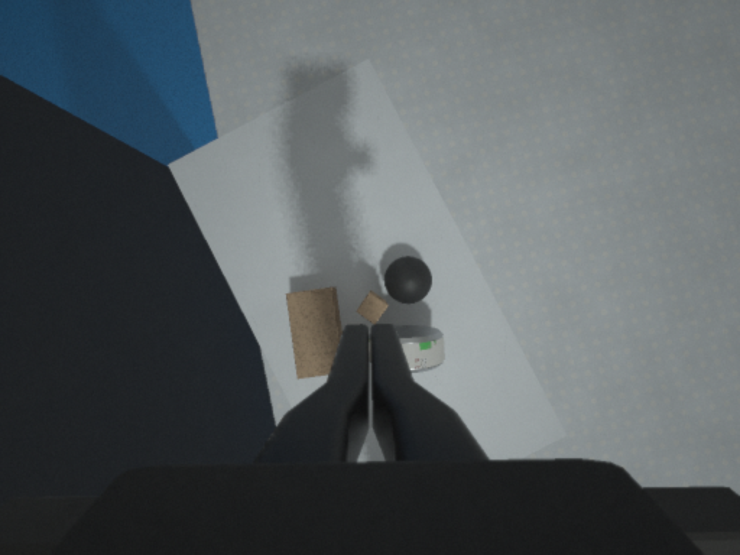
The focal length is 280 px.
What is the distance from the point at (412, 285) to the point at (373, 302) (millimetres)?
51 mm
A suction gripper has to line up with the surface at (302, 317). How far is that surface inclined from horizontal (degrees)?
0°
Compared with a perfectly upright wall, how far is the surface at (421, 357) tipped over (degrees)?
75°
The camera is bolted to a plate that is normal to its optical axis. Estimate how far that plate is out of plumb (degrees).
89°
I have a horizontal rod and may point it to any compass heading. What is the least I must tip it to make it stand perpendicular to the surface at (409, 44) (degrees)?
90°
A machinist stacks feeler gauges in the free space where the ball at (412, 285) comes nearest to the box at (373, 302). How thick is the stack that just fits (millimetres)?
8 mm
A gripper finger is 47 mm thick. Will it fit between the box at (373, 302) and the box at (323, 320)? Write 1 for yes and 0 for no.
0
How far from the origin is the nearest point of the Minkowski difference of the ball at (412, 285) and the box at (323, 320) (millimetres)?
62 mm
